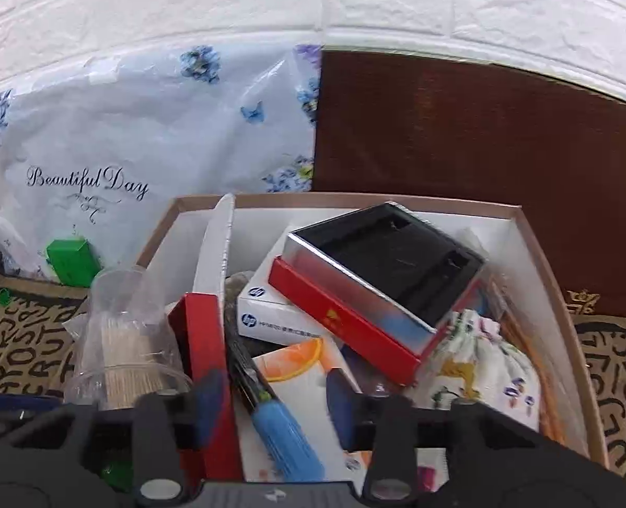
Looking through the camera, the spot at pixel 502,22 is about 25.0 centimetres away.
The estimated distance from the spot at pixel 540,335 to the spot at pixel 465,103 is 17.7 centimetres.
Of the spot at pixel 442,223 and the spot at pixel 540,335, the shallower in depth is the spot at pixel 540,335.
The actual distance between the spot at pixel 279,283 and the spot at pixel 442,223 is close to 16.5 centimetres.
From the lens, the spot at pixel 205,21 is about 27.3 centimetres away.
